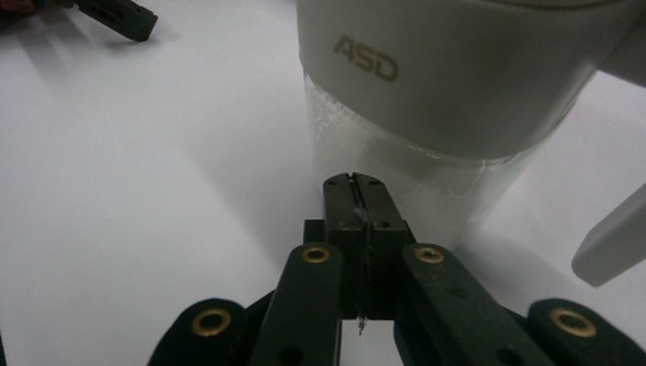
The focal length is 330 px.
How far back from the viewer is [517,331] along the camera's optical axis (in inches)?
2.00

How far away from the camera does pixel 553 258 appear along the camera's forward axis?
0.436 ft

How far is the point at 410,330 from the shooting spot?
0.069 m

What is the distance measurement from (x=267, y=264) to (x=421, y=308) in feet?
0.285

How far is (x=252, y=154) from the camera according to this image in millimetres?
169

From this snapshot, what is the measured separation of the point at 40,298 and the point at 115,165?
2.61 inches

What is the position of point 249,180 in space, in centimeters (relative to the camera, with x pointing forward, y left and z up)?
(16.0, 3.5, 0.1)

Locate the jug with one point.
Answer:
[459,69]

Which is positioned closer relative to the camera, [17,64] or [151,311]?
[151,311]

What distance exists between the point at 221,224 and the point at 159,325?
4.5 centimetres

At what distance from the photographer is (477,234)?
0.140 meters

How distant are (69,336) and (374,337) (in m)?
0.115

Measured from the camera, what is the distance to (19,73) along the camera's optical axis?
21.5 centimetres

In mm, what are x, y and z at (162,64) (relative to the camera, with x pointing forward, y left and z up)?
(213, 104, 76)

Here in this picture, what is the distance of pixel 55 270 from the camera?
13.8cm

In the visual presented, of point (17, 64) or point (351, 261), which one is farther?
point (17, 64)

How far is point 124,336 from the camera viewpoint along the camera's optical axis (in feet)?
0.406

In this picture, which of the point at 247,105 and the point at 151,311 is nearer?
the point at 151,311
